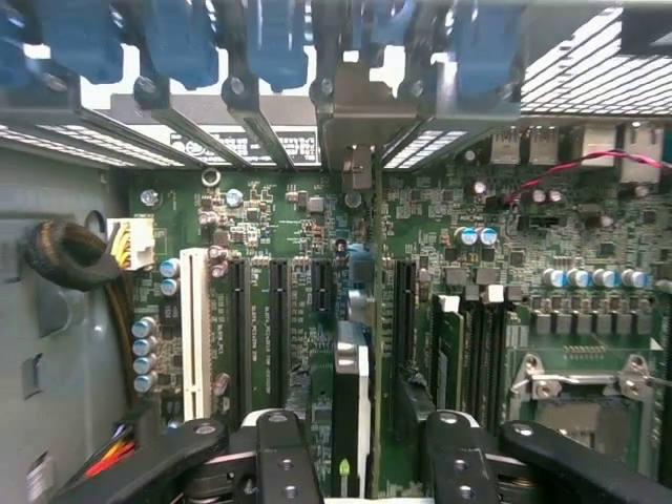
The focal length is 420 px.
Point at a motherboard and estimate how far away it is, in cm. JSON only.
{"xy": [406, 296], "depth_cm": 20.0}
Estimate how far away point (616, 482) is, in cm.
7.8
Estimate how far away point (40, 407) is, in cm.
15.3
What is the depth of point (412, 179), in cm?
20.4
